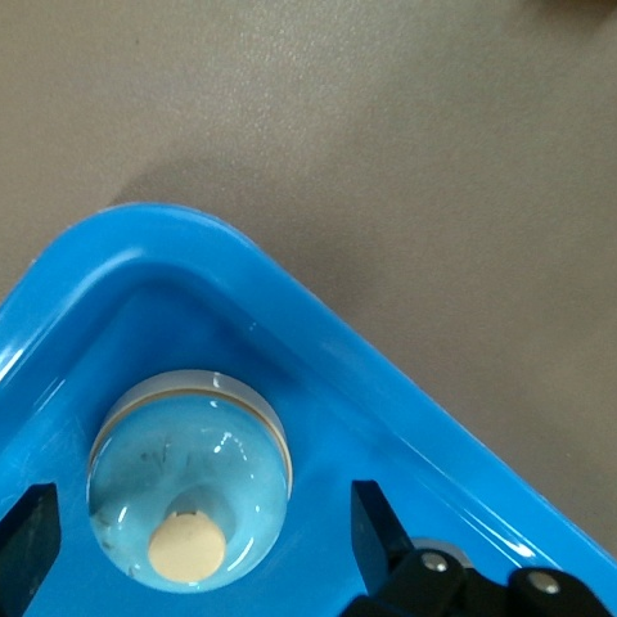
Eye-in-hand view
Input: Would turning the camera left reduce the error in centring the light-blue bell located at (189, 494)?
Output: yes
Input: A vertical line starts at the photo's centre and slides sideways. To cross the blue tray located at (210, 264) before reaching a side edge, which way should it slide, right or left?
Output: left
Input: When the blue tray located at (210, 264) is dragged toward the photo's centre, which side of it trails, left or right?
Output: left
